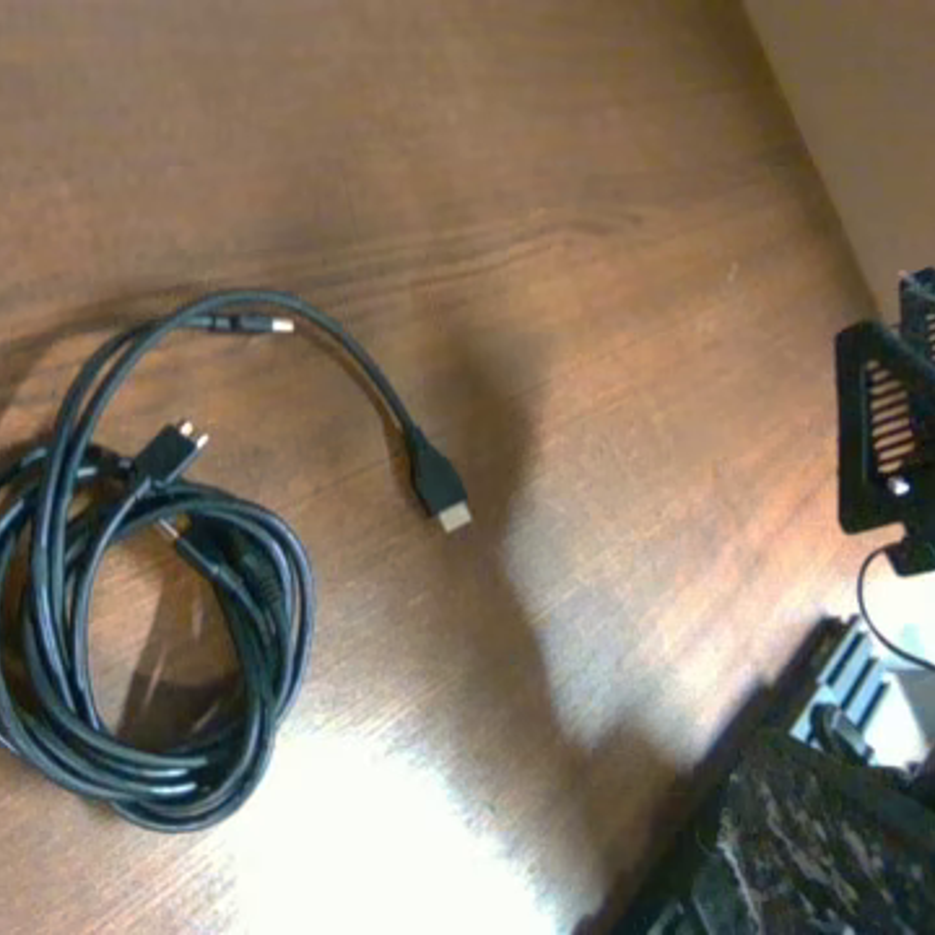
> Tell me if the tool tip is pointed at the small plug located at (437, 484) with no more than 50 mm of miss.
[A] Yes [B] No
[B] No
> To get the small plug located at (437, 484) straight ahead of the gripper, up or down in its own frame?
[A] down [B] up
[A] down
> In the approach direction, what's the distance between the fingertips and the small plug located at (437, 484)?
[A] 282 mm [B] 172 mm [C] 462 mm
[A] 282 mm
